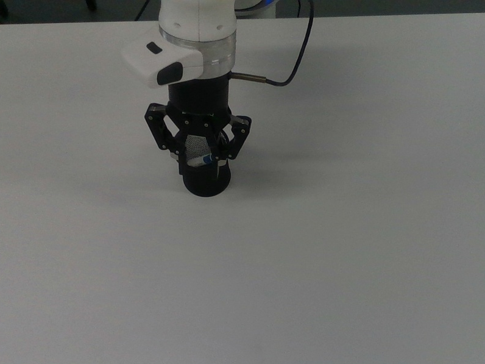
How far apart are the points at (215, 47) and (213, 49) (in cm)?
0.3
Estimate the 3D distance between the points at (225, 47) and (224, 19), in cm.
3.2
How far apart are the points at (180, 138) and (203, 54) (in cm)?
14.8
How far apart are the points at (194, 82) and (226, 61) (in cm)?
4.5
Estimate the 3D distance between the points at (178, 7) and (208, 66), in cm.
7.1
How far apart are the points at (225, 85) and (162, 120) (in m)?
0.108
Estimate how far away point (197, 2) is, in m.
0.560
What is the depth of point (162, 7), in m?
0.590
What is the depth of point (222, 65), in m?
0.624
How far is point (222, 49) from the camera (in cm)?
60.9
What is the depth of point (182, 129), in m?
0.708
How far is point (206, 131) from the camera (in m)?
0.705
